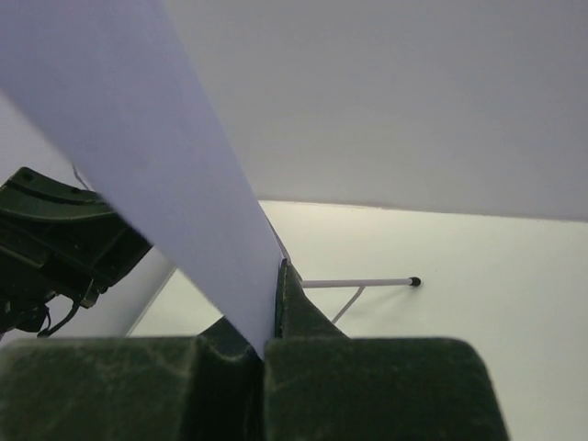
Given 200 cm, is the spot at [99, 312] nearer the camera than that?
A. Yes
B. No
A.
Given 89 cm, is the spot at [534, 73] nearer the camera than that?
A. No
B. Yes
B.
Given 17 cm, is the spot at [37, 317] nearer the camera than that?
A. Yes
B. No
B.
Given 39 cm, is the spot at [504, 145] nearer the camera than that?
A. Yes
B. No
B.
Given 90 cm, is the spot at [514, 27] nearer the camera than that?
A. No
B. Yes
B.
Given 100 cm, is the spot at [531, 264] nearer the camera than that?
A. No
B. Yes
B.
